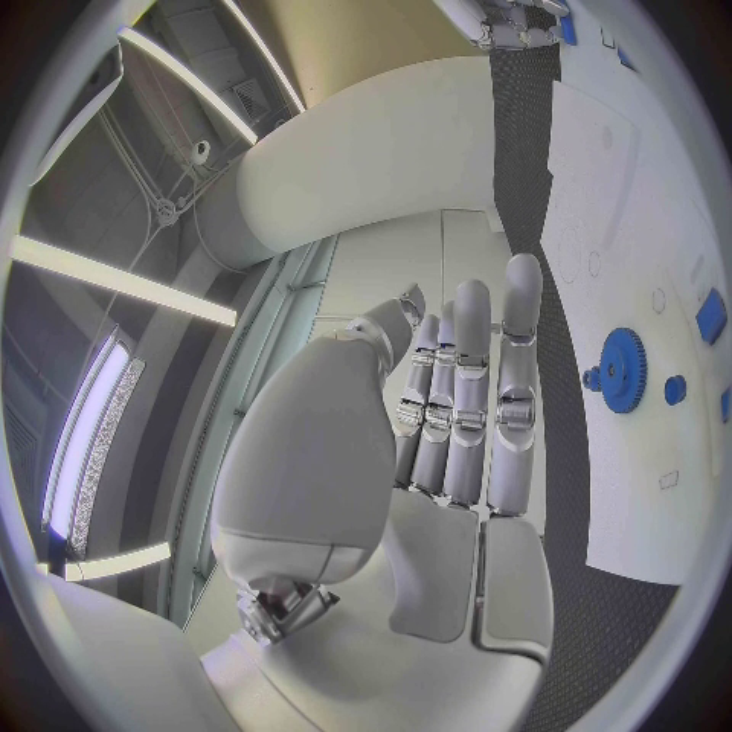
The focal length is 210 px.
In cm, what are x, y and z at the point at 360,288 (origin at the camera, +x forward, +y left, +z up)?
(159.6, 6.2, 49.9)

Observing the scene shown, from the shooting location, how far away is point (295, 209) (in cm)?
127.9

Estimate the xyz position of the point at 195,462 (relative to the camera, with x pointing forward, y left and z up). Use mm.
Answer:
(1178, 1328, -596)

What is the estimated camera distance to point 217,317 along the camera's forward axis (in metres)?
1.161

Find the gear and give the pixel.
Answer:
(621, 371)

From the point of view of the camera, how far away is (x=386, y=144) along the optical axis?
91.6cm

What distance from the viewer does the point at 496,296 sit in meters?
1.199

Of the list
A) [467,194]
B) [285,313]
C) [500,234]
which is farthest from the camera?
[285,313]

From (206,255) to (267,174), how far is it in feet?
2.918

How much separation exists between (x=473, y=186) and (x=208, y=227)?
2.082m

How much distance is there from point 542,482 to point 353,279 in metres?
1.725

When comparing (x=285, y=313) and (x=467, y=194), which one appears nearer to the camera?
(x=467, y=194)

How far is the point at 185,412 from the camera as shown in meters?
1.274

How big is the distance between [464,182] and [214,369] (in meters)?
2.099

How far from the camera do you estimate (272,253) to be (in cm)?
165.9

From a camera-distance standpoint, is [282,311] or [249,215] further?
[282,311]

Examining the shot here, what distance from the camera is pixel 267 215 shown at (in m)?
1.303

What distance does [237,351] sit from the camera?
160.0 centimetres
